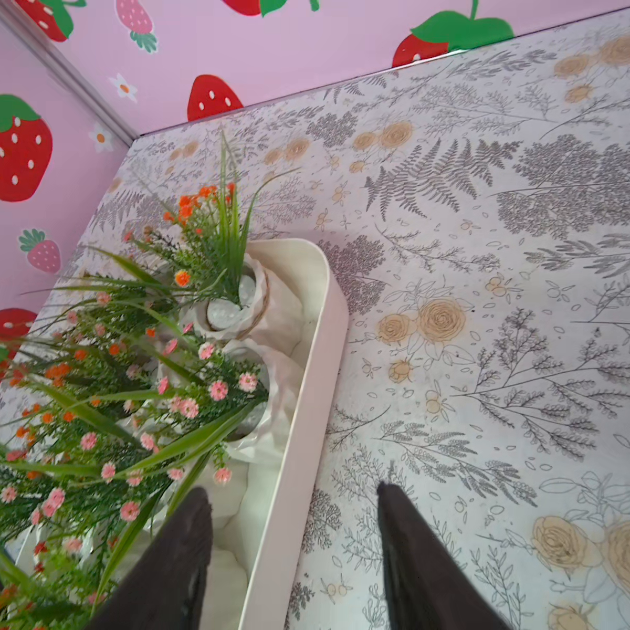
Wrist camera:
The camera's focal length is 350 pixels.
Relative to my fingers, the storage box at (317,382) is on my right.
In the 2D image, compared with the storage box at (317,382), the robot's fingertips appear lower.
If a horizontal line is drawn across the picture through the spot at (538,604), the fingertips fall above it.
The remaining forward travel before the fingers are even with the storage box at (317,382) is 16.7 cm.
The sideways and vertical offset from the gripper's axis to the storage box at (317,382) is 1.9 cm to the right and 8.8 cm down.
